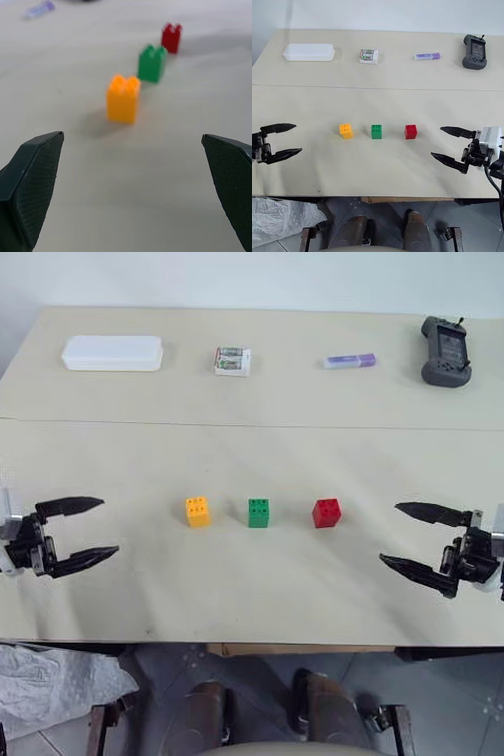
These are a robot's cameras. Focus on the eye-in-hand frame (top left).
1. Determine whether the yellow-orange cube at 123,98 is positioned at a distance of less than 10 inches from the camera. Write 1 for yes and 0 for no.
1
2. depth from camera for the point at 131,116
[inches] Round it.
Depth: 8 inches.
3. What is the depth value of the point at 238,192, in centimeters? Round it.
The camera is 7 centimeters from the point at 238,192.
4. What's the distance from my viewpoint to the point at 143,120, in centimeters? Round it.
I'd say 22 centimeters.
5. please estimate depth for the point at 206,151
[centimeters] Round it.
It's about 10 centimeters away.
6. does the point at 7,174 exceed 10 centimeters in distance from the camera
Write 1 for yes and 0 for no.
0
